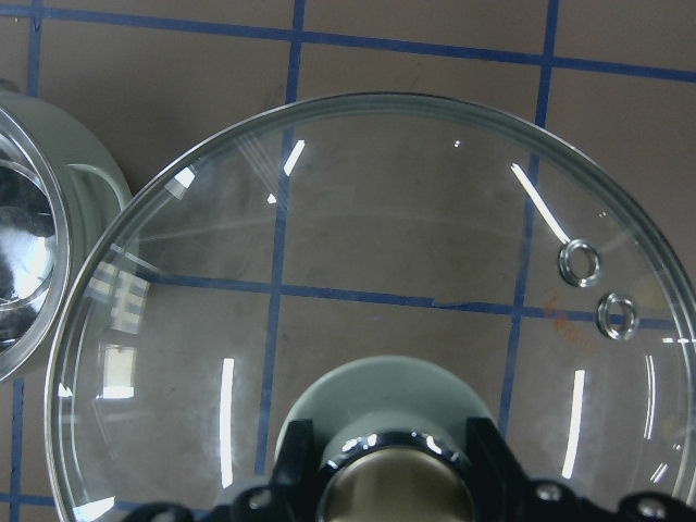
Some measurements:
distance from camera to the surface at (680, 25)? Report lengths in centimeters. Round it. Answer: 46 cm
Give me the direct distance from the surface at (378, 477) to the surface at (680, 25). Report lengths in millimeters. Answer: 527 mm
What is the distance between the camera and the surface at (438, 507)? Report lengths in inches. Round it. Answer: 5 in
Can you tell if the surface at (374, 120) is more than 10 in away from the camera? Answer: no
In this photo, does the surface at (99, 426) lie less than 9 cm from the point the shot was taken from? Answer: no
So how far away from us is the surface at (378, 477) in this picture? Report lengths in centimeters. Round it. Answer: 12 cm
